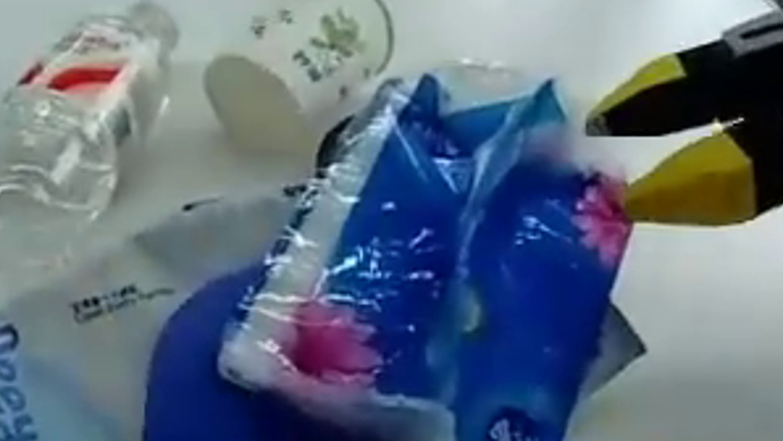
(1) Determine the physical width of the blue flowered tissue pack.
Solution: 4.4 in
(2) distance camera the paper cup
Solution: 9.2 in
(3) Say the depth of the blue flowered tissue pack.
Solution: 6.4 in
